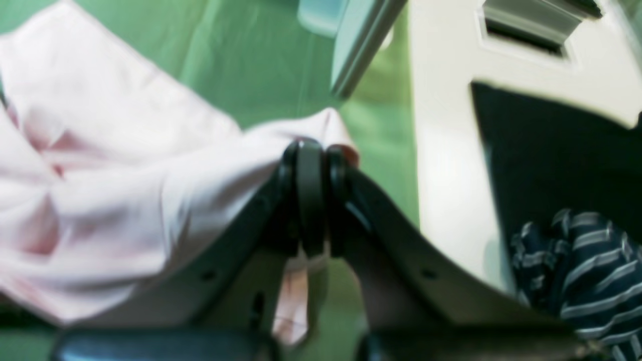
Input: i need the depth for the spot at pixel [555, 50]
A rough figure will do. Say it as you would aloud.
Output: Five hundred twenty-five millimetres
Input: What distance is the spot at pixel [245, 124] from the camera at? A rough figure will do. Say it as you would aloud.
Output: Three hundred one millimetres
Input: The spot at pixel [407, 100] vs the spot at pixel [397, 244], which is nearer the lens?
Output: The spot at pixel [397, 244]
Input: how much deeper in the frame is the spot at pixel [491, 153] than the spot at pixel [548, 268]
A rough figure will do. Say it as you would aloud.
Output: Sixty-four millimetres
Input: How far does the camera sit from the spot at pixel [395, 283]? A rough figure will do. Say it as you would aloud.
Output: Sixty-two millimetres
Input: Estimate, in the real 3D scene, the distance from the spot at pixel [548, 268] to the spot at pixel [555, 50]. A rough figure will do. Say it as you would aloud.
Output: Four hundred forty-eight millimetres
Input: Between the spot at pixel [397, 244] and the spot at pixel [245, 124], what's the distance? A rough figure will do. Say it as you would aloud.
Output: Two hundred sixty-seven millimetres
